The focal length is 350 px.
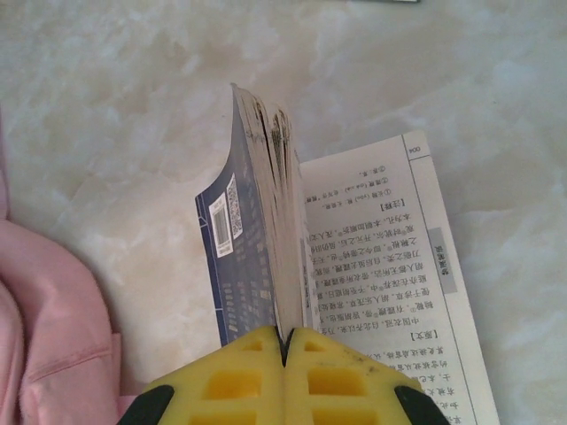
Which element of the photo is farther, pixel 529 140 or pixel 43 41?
pixel 43 41

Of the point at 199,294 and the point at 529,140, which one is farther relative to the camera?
the point at 199,294

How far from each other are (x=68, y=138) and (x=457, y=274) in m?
0.313

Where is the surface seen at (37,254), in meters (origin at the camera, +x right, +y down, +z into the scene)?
(-0.183, 0.028, 0.256)

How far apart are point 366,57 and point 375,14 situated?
27 mm

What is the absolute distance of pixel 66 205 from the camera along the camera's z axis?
0.289 metres

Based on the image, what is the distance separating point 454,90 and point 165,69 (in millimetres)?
201

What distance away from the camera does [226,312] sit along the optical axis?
0.607ft

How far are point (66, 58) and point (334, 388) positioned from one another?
35.8 centimetres

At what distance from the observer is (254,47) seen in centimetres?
23.3

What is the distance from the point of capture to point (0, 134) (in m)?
0.334

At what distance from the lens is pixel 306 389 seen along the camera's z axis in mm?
63

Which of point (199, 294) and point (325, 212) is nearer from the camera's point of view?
point (325, 212)

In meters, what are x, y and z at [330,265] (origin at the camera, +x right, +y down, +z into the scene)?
(0.026, 0.027, 0.190)

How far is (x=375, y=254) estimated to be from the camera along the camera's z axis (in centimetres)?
18.2

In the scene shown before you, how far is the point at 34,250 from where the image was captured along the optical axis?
0.256 m

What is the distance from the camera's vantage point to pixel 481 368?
0.160 meters

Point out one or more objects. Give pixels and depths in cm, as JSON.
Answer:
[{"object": "navy book", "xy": [235, 257], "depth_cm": 15.7}]
